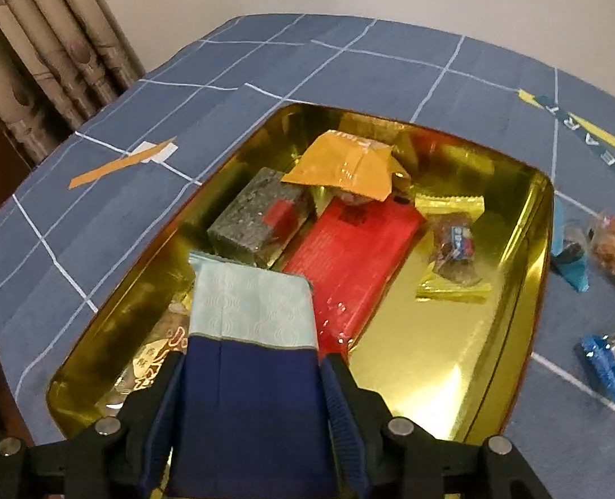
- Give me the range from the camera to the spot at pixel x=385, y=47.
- 35.3 centimetres.
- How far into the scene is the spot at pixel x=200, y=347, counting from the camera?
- 11.2 centimetres.
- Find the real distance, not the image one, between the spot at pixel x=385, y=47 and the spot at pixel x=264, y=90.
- 16.1 centimetres.
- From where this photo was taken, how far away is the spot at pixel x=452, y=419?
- 14.2 centimetres.
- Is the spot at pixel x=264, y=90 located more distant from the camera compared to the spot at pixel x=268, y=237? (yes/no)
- Yes.
